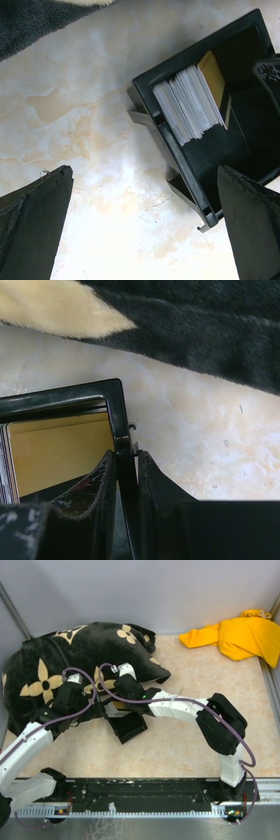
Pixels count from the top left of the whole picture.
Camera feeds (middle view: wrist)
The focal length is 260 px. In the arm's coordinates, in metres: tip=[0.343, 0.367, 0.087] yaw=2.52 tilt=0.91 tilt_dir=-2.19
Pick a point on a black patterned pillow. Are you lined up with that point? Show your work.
Black patterned pillow: at (270, 336)
Where the gripper would land if lowered vertically: (130, 455)
Gap right in the image ≈ 0.054 m
Gap up in the image ≈ 0.051 m
Image right, in the arm's axes = (cos(yaw), sin(yaw)) = (cos(2.52), sin(2.52)) = (-0.813, 0.582)
Image up, in the arm's axes = (-sin(yaw), cos(yaw)) = (-0.582, -0.813)
Move = gap right × image right + gap up × image up = 0.054 × (-0.813, 0.582) + 0.051 × (-0.582, -0.813) = (-0.074, -0.010) m
Target = tip + move = (0.343, 0.367) + (-0.074, -0.010) = (0.269, 0.357) m
Distance to move = √((-0.074)² + (-0.010)²) = 0.075 m
Lined up (within 0.02 m)? 0.075 ≥ 0.02, so no
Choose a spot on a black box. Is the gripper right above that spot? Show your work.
Black box: at (4, 403)
Where the gripper would land if lowered vertically: (130, 455)
Gap right in the image ≈ -0.068 m
Gap up in the image ≈ 0.029 m
Image right, in the arm's axes = (cos(yaw), sin(yaw)) = (cos(2.52), sin(2.52)) = (-0.813, 0.582)
Image up, in the arm's axes = (-sin(yaw), cos(yaw)) = (-0.582, -0.813)
Move = gap right × image right + gap up × image up = -0.068 × (-0.813, 0.582) + 0.029 × (-0.582, -0.813) = (0.038, -0.063) m
Target = tip + move = (0.343, 0.367) + (0.038, -0.063) = (0.381, 0.304) m
Distance to move = √(0.038² + (-0.063)²) = 0.074 m
Lined up (within 0.02 m)? 0.074 ≥ 0.02, so no
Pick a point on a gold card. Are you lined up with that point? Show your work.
Gold card: at (57, 454)
Where the gripper would land if lowered vertically: (130, 455)
Gap right in the image ≈ -0.044 m
Gap up in the image ≈ 0.001 m
Image right, in the arm's axes = (cos(yaw), sin(yaw)) = (cos(2.52), sin(2.52)) = (-0.813, 0.582)
Image up, in the arm's axes = (-sin(yaw), cos(yaw)) = (-0.582, -0.813)
Move = gap right × image right + gap up × image up = -0.044 × (-0.813, 0.582) + 0.001 × (-0.582, -0.813) = (0.035, -0.026) m
Target = tip + move = (0.343, 0.367) + (0.035, -0.026) = (0.378, 0.341) m
Distance to move = √(0.035² + (-0.026)²) = 0.044 m
Lined up (within 0.02 m)? 0.044 ≥ 0.02, so no
